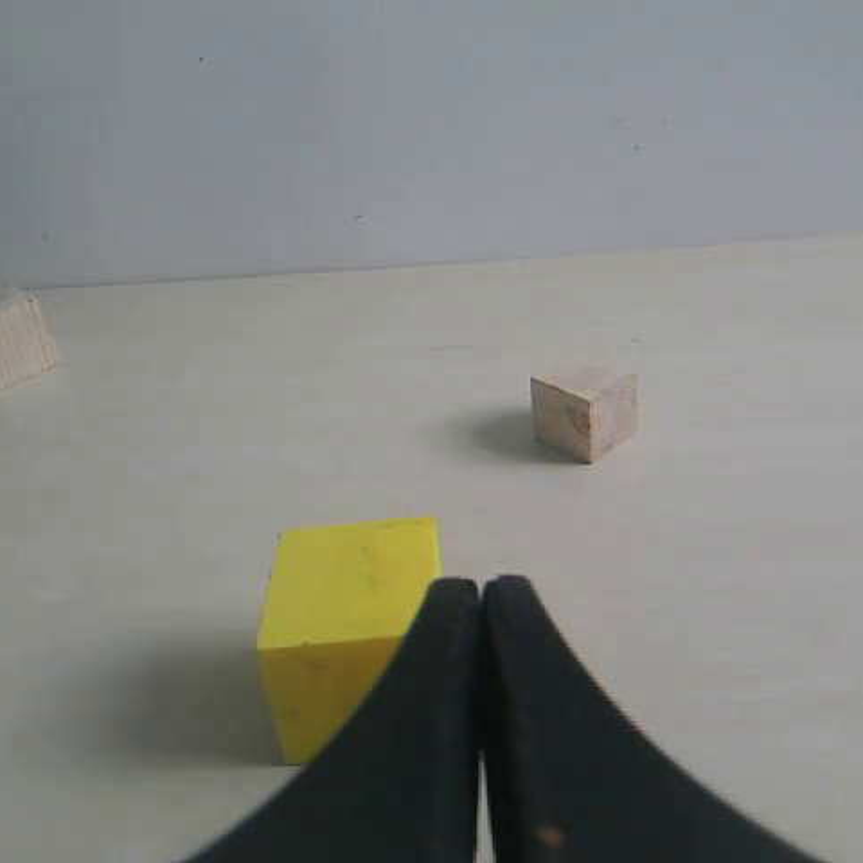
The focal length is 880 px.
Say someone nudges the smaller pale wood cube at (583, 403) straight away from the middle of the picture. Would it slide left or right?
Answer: right
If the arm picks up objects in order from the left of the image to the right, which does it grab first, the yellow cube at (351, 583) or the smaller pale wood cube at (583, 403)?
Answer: the yellow cube
